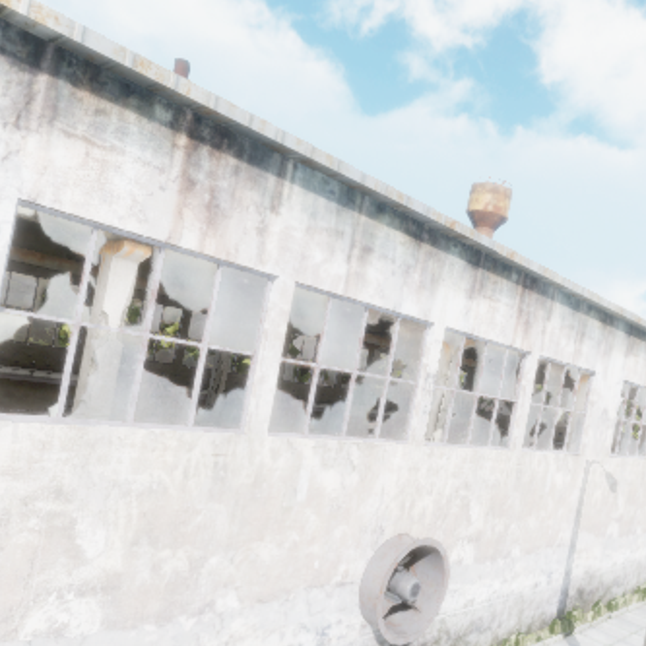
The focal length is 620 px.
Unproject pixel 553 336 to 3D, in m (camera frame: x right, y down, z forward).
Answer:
(6.36, 0.39, 16.25)

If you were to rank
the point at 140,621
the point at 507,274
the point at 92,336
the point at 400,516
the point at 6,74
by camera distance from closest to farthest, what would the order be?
the point at 6,74, the point at 140,621, the point at 92,336, the point at 400,516, the point at 507,274

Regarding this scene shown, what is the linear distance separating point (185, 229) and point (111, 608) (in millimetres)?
5453

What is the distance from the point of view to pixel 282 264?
10488 millimetres

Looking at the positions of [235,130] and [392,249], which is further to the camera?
[392,249]

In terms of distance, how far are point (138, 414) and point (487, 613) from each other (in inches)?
728

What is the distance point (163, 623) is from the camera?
31.4ft

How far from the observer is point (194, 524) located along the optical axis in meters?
9.79

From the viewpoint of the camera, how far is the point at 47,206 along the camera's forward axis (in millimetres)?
8303

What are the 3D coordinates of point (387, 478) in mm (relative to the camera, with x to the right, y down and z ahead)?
(1357, 3208, 12438)

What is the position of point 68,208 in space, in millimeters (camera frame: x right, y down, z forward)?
(-3042, -1360, 8452)

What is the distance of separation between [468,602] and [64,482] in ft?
34.3

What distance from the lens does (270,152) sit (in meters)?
10.2

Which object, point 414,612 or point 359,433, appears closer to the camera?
point 414,612

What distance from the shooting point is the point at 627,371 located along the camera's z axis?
771 inches

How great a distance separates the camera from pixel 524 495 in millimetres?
15962

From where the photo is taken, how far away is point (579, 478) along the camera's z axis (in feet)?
58.9

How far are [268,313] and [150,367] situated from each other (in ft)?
64.6

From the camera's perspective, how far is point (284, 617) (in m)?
11.0

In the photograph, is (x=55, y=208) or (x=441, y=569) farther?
(x=441, y=569)

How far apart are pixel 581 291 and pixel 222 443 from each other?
429 inches

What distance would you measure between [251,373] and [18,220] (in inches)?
729

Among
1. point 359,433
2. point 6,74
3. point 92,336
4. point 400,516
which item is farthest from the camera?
point 359,433
